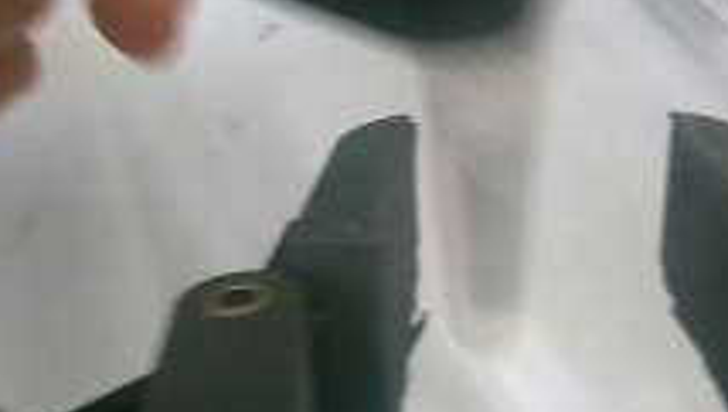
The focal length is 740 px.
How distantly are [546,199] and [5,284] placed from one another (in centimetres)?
15.7

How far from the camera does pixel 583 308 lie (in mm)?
189

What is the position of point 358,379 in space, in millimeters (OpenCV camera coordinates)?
(0, 19, 82)

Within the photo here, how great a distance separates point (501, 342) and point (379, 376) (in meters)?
0.115

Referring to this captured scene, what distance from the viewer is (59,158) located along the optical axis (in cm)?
25.3

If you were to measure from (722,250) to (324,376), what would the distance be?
4.8cm

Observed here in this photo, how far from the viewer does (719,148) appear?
0.087m

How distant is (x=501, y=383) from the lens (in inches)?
7.26

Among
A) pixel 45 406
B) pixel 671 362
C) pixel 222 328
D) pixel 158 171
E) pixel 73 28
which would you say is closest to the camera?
pixel 222 328

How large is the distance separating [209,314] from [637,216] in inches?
6.10

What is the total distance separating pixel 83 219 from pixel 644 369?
0.552ft

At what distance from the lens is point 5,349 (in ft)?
0.721

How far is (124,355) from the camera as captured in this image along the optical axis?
21.2cm

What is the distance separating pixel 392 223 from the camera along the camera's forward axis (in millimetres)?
87

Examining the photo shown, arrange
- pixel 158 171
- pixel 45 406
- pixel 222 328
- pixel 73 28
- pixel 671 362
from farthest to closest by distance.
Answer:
pixel 73 28 → pixel 158 171 → pixel 45 406 → pixel 671 362 → pixel 222 328

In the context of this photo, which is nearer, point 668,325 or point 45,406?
point 668,325

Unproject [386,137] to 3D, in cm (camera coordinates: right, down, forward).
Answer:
(0.3, -0.9, 10.1)

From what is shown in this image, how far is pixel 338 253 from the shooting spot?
8.0 cm

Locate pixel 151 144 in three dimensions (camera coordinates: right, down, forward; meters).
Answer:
(-0.066, -0.020, 0.249)

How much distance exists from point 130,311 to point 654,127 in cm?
16.0

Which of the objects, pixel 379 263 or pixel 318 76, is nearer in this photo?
pixel 379 263

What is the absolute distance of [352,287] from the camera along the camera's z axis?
8.0 cm
